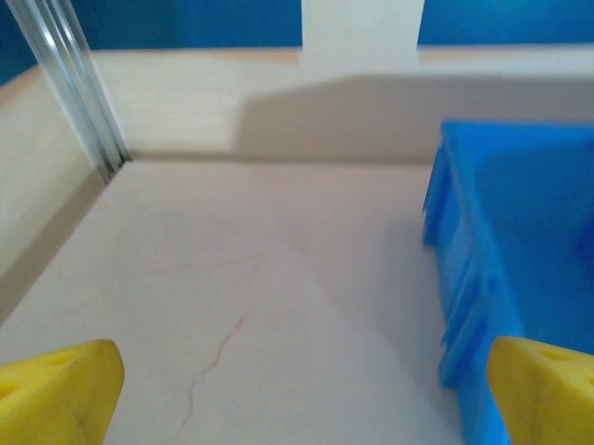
depth from camera for pixel (71, 413)
(Unit: metres)
Answer:
0.076
Any idea how far pixel (214, 133) is from pixel (443, 108) (metres)?
Answer:
0.284
Who is nearer to the camera, pixel (556, 238) or pixel (370, 78)?
Answer:
pixel (556, 238)
depth from camera for pixel (214, 133)
(Unit: metres)
Answer:
0.476
From the camera, how far is pixel (32, 70) (metres)?
Answer:
0.383
How far would I have to move to get from pixel (32, 70) to pixel (370, 78) in a straight line (metres)?
Answer:
0.365
Estimate the distance between the camera and pixel (439, 273). (Unit: metres)
Answer:
0.326
How far away does pixel (443, 108) sit from the point where this was shot (metres)?
Answer:
0.426
